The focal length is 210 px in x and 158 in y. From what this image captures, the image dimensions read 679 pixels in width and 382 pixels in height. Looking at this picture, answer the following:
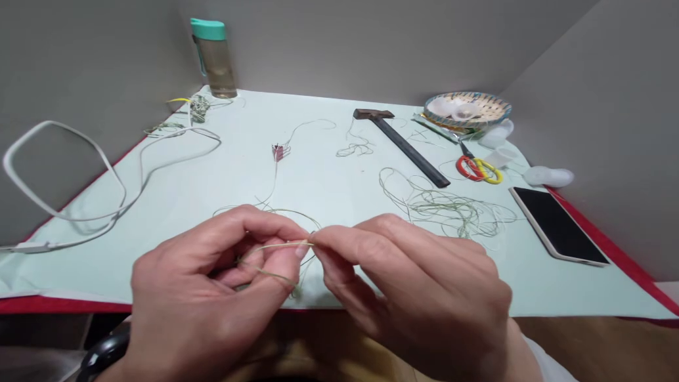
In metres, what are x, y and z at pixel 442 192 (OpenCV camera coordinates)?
(0.179, 0.001, 0.392)

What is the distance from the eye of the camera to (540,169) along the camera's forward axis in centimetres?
45.8

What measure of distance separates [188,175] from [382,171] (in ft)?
1.076

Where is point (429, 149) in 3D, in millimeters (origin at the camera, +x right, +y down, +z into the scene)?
(197, -126, 484)

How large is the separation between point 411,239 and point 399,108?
606 millimetres

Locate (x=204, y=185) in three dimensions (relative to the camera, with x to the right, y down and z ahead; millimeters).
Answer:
(-204, -12, 289)

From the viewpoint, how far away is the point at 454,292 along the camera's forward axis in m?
0.086

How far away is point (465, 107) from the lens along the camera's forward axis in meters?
0.571

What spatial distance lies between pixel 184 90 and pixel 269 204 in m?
0.455

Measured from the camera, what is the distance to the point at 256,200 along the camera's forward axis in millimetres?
292

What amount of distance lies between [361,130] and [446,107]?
0.227 metres

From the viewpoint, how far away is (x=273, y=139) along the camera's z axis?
15.47 inches

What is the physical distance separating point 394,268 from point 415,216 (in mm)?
271

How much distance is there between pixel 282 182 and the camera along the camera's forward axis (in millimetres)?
321

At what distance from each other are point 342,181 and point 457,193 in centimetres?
21.1

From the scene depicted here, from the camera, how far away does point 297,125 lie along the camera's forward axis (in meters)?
0.443

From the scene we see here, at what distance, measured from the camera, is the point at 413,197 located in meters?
0.363

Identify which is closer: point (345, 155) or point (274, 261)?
point (274, 261)

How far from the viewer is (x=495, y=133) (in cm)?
52.9
